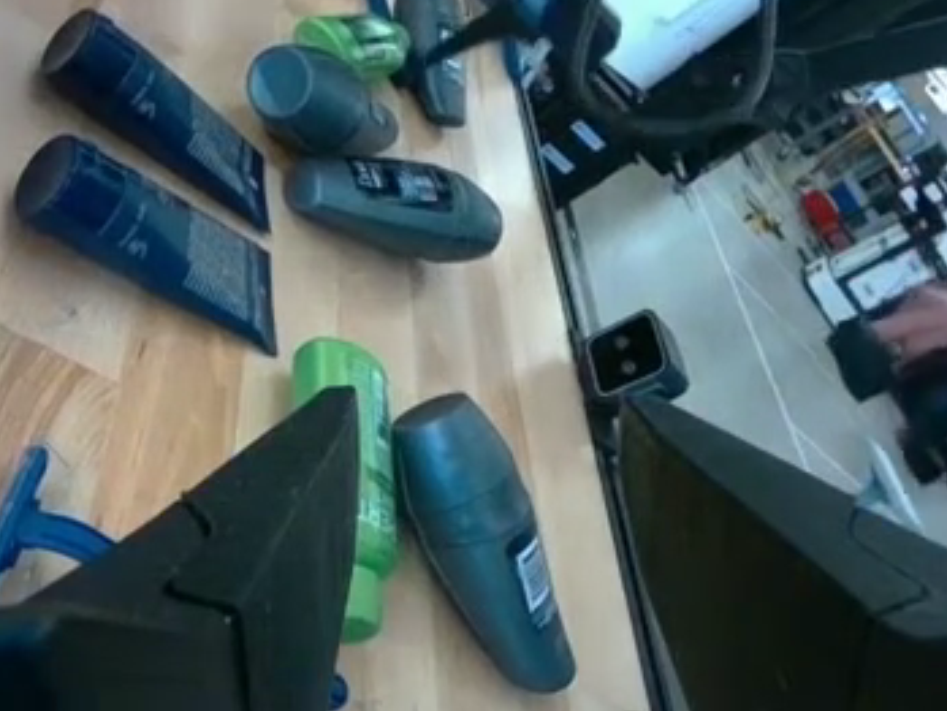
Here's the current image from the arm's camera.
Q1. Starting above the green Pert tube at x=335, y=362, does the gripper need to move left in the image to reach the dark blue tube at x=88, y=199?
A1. yes

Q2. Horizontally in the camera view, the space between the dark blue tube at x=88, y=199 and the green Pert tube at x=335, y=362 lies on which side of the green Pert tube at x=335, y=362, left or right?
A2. left

